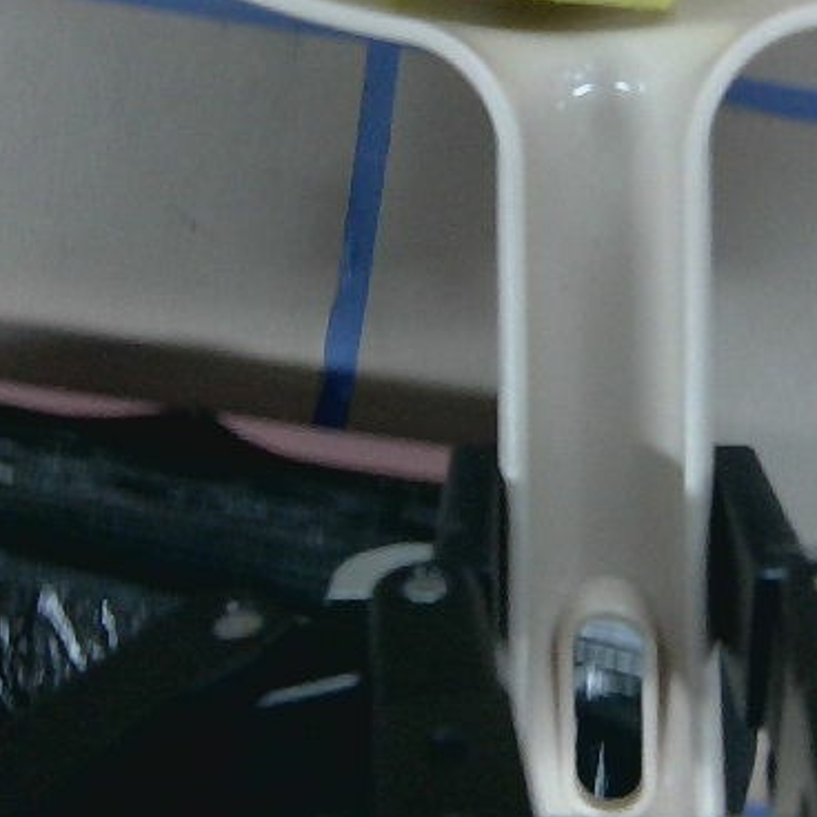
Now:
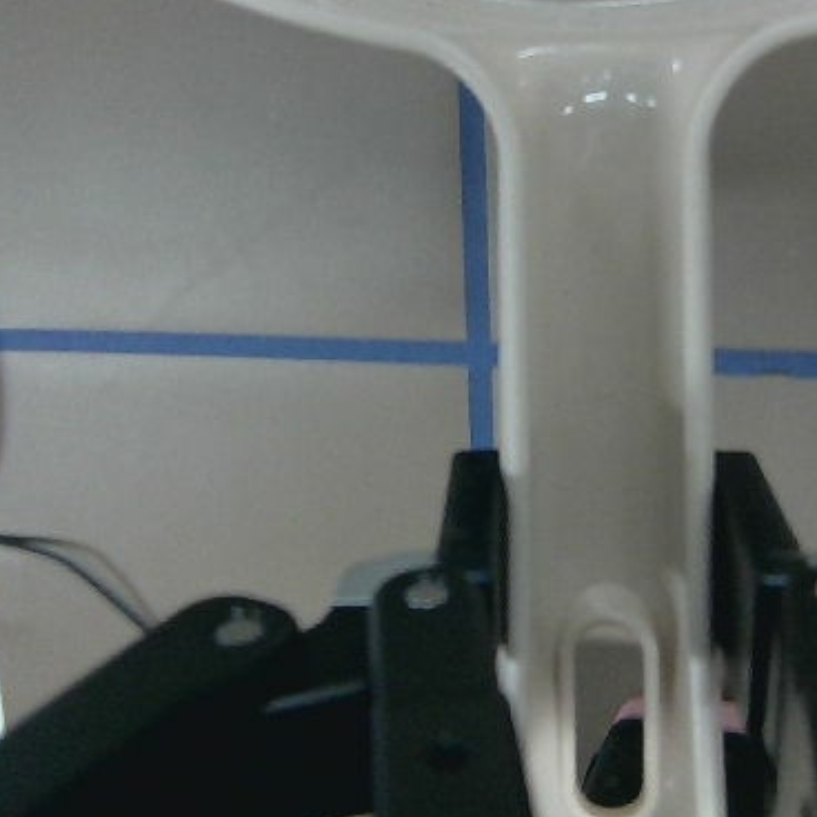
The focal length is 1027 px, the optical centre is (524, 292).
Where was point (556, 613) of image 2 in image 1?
moved
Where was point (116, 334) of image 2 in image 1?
out of view
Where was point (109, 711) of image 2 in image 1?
on the gripper
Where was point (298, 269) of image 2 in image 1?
out of view
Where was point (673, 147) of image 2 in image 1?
moved
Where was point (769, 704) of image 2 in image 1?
on the gripper
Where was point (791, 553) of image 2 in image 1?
on the gripper
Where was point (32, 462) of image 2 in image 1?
out of view
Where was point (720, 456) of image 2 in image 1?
on the gripper
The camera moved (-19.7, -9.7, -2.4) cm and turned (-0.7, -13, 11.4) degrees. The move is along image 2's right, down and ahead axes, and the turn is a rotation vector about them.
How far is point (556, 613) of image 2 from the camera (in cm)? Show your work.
Match in image 1: it moved, so can't triangulate
Estimated depth ≈ 14.9 cm
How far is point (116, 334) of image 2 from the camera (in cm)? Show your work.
Match in image 1: out of view, so can't triangulate
Estimated depth ≈ 43.7 cm
